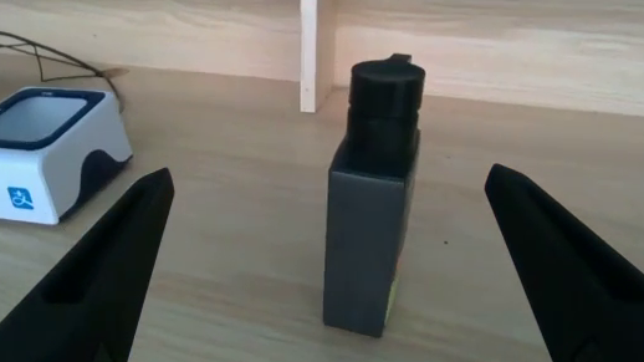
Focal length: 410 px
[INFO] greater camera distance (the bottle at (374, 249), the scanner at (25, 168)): The scanner.
